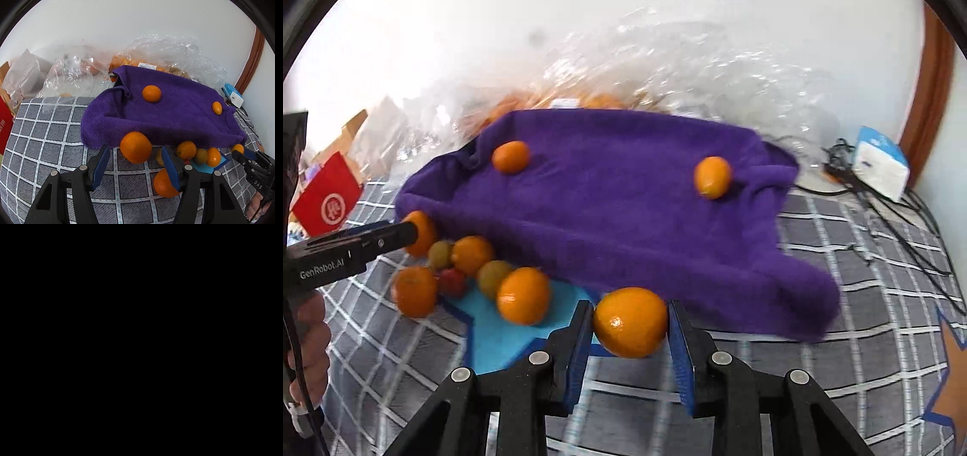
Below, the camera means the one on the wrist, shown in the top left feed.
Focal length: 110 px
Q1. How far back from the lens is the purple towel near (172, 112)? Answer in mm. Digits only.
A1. 215

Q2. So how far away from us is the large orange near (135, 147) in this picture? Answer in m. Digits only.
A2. 0.119

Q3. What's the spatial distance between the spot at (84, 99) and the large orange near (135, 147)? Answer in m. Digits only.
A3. 0.148

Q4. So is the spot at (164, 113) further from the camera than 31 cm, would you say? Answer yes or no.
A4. No

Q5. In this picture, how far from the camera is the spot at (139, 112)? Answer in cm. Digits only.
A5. 19.6

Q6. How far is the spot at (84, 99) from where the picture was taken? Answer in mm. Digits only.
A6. 194

